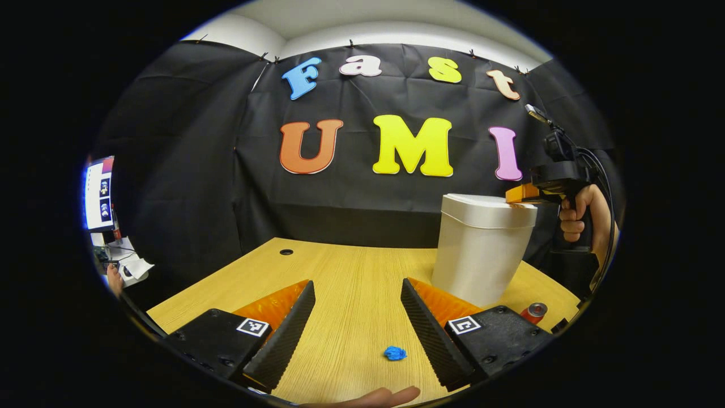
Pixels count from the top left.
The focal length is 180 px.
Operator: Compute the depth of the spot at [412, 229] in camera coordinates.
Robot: about 0.690 metres
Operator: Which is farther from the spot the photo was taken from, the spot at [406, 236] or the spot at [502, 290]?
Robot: the spot at [406, 236]
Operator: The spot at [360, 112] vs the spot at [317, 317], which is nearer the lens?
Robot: the spot at [317, 317]
